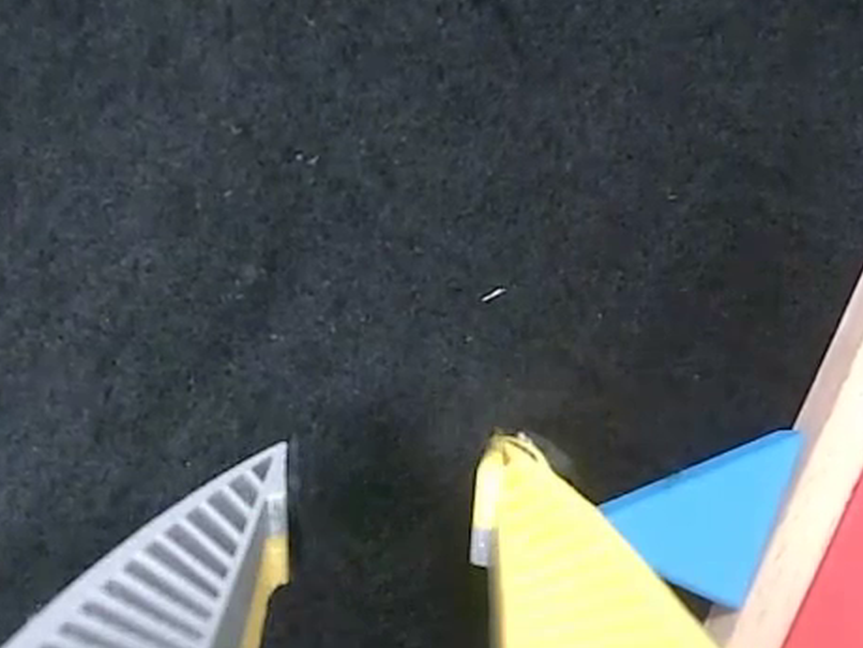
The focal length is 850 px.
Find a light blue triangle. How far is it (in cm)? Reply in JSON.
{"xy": [711, 511], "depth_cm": 15.0}
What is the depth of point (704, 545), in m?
0.149
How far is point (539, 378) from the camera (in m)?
0.153
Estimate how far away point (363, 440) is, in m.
0.149
